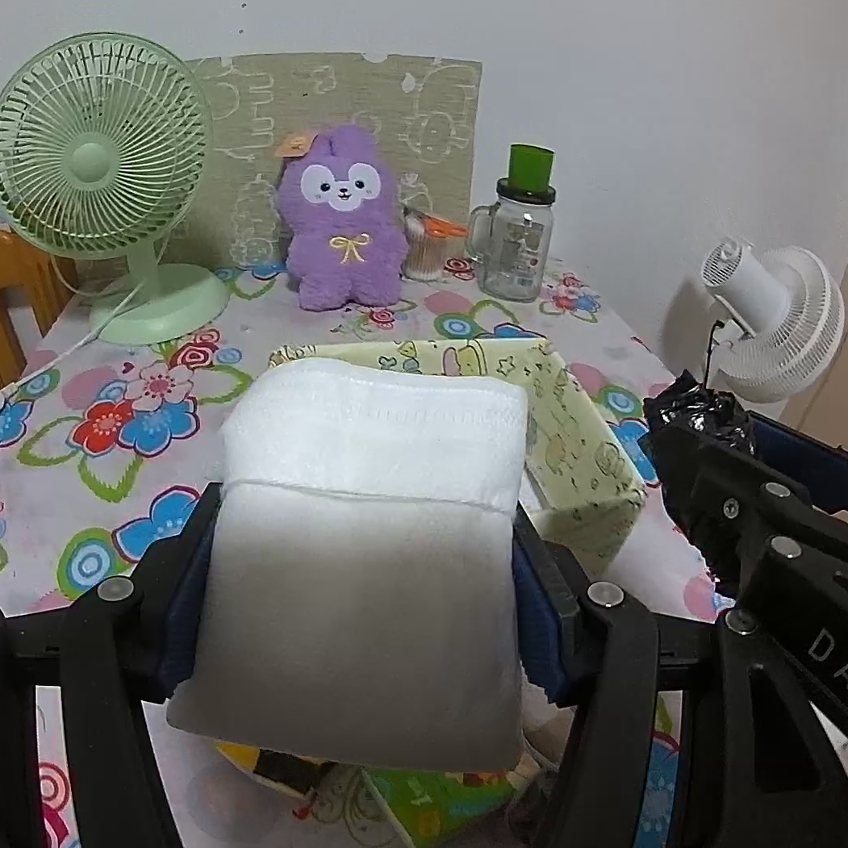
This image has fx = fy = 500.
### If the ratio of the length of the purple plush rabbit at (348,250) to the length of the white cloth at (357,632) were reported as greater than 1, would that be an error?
no

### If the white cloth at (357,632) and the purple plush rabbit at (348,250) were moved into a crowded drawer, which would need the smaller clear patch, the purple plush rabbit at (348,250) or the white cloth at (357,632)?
the white cloth

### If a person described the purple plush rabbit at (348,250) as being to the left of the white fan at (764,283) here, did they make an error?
no

